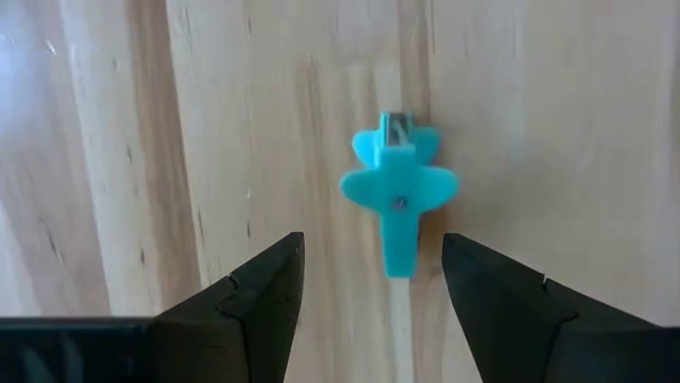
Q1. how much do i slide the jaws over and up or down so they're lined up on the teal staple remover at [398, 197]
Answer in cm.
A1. Right by 0.7 centimetres, up by 2.0 centimetres

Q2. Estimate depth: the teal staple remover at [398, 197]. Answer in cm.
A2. Around 10.3 centimetres

